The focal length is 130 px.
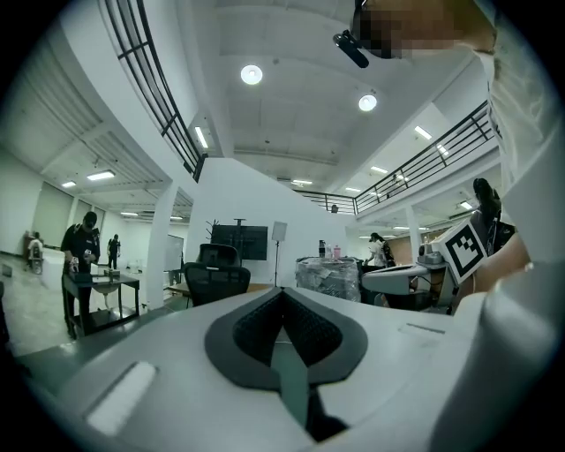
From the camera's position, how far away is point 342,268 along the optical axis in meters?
1.42

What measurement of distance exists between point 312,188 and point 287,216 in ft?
19.24

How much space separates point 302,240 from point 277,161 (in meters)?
5.25

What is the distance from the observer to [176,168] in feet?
6.59

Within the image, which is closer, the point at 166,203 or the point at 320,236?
the point at 166,203

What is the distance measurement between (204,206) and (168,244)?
129.0cm

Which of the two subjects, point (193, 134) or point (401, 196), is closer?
point (401, 196)

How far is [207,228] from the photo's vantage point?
2752mm

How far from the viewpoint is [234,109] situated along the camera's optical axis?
407.8 centimetres

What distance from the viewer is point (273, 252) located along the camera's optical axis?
2.67 meters

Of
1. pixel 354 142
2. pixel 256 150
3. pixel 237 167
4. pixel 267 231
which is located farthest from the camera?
pixel 256 150

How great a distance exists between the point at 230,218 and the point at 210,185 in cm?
104.3

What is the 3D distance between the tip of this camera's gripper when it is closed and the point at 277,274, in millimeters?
2728

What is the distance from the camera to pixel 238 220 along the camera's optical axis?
8.393 ft

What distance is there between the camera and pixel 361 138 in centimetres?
449.1

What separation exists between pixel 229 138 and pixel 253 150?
1543mm

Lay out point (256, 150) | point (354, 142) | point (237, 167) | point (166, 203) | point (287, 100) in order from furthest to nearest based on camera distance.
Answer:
point (256, 150) > point (354, 142) > point (287, 100) > point (237, 167) > point (166, 203)

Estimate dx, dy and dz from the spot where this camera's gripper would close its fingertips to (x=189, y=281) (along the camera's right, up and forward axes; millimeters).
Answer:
(-708, -395, 725)

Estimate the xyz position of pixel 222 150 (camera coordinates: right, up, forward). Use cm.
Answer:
(-227.7, 273.2, 450.3)

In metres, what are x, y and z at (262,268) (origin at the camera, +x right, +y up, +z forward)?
(-0.396, -0.944, 2.564)

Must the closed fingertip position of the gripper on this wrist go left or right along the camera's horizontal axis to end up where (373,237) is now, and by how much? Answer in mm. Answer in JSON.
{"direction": "right", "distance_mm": 2164}

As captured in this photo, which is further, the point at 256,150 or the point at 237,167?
the point at 256,150

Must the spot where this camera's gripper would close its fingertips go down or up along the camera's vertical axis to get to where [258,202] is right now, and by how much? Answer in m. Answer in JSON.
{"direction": "up", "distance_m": 0.506}

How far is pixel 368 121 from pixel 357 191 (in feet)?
15.75

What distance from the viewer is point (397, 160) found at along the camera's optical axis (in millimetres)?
4918

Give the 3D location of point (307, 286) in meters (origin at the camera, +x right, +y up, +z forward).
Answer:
(0.294, -0.757, 1.449)

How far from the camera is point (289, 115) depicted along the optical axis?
14.253ft
